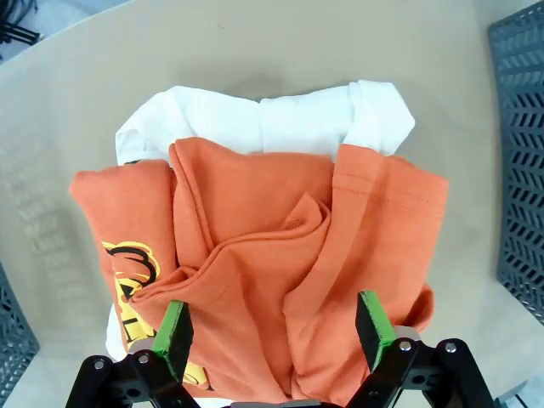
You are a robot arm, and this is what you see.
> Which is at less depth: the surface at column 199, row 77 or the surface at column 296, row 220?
the surface at column 296, row 220
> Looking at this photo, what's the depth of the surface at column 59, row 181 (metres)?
0.229 m
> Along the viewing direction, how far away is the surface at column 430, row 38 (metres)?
0.210 m
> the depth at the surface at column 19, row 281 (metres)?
0.253 m
